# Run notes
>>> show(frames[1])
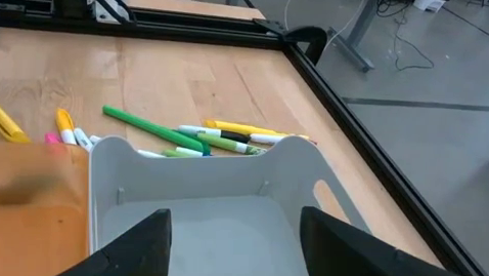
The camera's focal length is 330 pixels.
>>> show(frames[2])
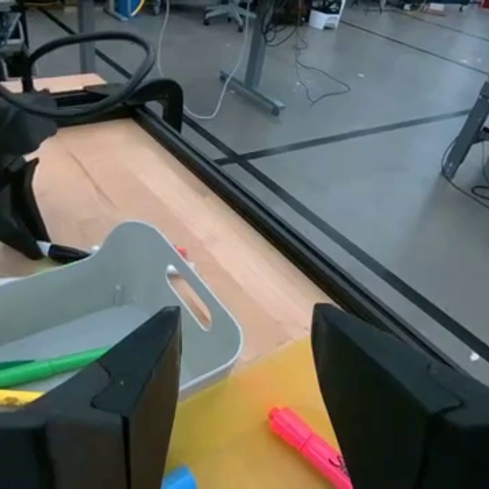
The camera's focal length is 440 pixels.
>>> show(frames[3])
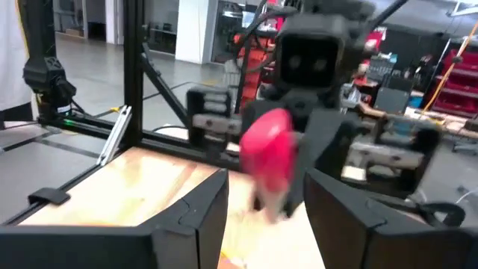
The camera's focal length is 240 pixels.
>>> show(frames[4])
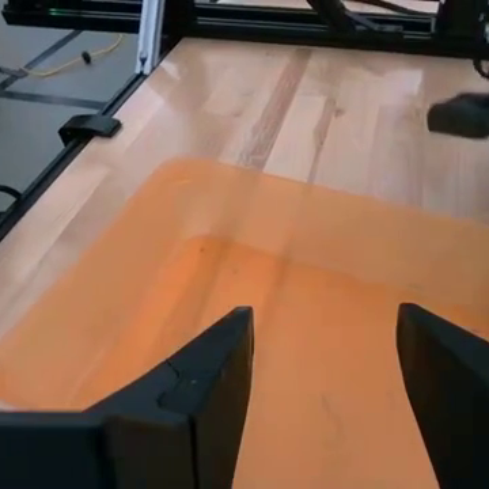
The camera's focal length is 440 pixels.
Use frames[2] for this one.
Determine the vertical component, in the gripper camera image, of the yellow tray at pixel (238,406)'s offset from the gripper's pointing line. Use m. I'd say 0.124m down.
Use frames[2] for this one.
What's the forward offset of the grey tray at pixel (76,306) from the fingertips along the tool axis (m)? Looks like 0.198m.
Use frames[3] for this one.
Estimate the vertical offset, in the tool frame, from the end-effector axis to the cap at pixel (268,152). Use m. I'd say 0.020m up.
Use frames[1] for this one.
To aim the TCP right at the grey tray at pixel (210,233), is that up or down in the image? Should be down.
